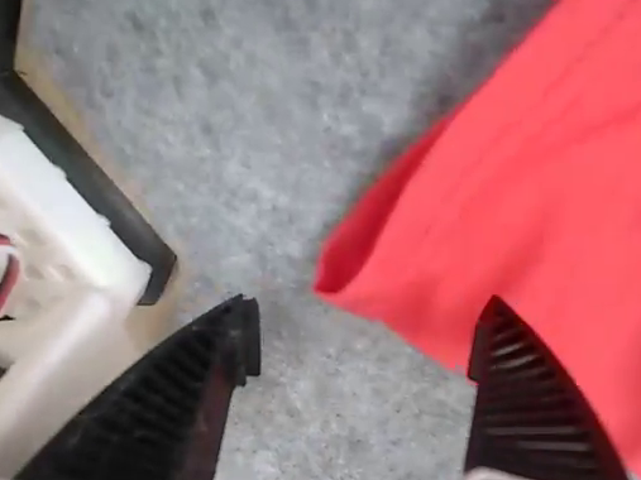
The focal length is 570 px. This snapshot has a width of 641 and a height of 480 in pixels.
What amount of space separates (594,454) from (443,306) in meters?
0.059

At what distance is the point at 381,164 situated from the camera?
0.125 metres

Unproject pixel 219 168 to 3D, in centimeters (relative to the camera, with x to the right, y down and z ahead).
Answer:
(-2.3, -1.6, 12.9)

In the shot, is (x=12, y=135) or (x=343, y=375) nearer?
(x=12, y=135)

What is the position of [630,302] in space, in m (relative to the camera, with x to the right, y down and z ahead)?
(0.071, 0.014, 0.137)

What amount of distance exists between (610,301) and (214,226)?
9.4cm

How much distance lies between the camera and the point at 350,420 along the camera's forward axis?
0.165m

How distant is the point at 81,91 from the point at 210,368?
6.7cm

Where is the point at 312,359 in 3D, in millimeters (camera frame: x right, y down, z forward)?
(-2, 32, 155)

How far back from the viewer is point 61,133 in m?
0.128

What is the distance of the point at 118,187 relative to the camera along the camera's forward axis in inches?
5.26

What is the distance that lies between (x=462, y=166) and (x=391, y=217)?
18 mm

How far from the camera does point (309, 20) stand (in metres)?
0.111

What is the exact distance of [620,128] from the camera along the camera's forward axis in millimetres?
117

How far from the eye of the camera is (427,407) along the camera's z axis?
0.160m

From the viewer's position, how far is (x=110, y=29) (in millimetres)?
115

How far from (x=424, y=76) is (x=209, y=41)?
0.142ft

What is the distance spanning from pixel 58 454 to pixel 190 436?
0.063ft

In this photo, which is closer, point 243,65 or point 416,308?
point 243,65

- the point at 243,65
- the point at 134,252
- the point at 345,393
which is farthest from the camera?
the point at 345,393

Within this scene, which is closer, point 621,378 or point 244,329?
point 244,329

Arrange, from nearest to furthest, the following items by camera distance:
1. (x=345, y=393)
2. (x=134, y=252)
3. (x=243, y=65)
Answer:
1. (x=243, y=65)
2. (x=134, y=252)
3. (x=345, y=393)

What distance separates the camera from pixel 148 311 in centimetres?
15.2
